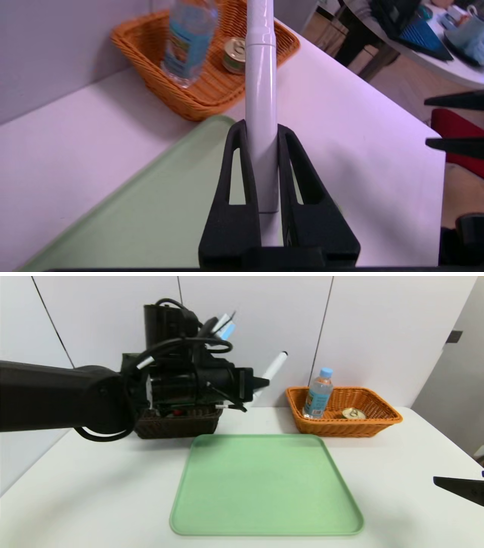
Compute the depth of the white marker at 261,95 in camera coordinates. Answer in a sentence.
The camera sees the white marker at 261,95 at a depth of 4.9 inches.
If I'm looking through this camera, how far away is pixel 397,89? Tell me briefly.
The camera depth at pixel 397,89 is 82.1 inches.
Range to pixel 278,106? Answer in a sentence.
In this image, the depth of pixel 278,106 is roughly 18.9 inches.
Looking at this photo, would you say pixel 358,234 is nearer to the camera than pixel 135,56? Write 1 for yes and 0 for no.
0
I want the one farther from the camera, pixel 123,154 or pixel 315,108. Answer in a sentence.
Comparing how far pixel 123,154 and pixel 315,108 are from the camera, the farther is pixel 315,108.
please estimate depth for pixel 23,252
Tell me briefly.
Pixel 23,252 lies at roughly 9.5 inches from the camera.
